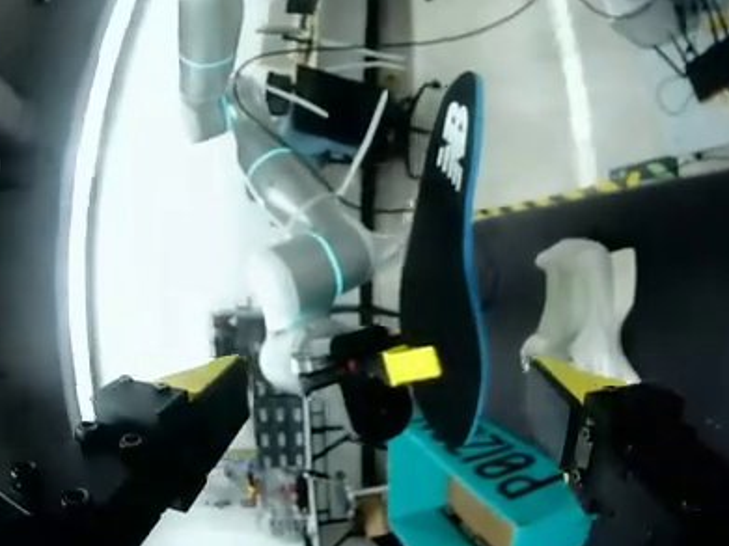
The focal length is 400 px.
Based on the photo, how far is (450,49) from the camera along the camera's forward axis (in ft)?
7.147

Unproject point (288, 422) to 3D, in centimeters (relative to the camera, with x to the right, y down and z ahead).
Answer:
(-58.9, 115.4, 284.1)

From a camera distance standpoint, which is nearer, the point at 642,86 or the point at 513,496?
the point at 513,496

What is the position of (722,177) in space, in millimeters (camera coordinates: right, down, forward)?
(375, -83, 277)

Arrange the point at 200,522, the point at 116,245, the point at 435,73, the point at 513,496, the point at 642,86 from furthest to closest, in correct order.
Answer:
the point at 200,522 > the point at 116,245 > the point at 435,73 > the point at 642,86 > the point at 513,496

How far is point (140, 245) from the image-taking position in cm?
282.5

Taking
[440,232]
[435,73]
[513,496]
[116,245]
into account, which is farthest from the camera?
[116,245]

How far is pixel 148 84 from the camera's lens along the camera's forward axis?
2734mm

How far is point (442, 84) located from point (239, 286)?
216.2 cm

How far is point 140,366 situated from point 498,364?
10.193 ft

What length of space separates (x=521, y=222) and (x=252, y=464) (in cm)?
335.3

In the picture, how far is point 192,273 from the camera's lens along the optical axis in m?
2.964

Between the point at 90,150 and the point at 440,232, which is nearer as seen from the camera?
the point at 440,232

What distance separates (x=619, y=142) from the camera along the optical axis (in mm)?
1121

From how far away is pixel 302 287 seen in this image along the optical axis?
49.8 centimetres

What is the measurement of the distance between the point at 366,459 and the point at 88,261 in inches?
120.92

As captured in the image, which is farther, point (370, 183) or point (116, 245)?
point (370, 183)

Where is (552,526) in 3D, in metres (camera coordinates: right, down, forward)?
(0.233, 0.343, 0.394)

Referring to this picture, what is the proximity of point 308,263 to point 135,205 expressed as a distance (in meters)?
2.950

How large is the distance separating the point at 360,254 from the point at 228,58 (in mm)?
349

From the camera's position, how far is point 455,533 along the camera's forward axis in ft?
2.300

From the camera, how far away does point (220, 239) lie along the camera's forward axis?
3022mm

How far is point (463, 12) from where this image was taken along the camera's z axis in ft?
6.572
